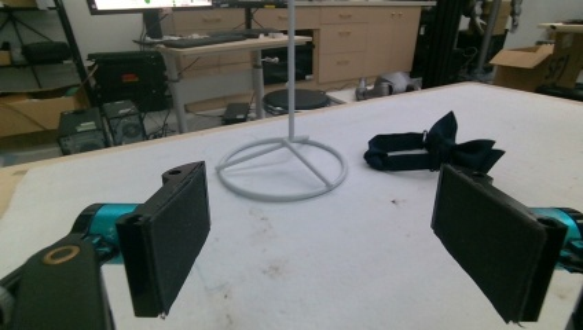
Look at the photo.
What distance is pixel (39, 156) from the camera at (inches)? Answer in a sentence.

The depth of pixel (39, 156) is 72.3 inches.

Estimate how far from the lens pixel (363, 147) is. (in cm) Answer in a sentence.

Pixel (363, 147) has a depth from the camera of 36.5 centimeters.

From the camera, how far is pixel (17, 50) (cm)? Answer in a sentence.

The estimated depth of pixel (17, 50) from the camera is 222.3 centimeters.

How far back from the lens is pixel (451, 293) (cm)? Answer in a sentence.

Seen from the camera, pixel (451, 293) lies at a depth of 17.9 centimeters.

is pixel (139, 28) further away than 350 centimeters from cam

No.

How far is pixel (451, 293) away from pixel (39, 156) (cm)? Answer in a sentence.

From pixel (451, 293) to pixel (39, 156) it is 235.3 centimeters.

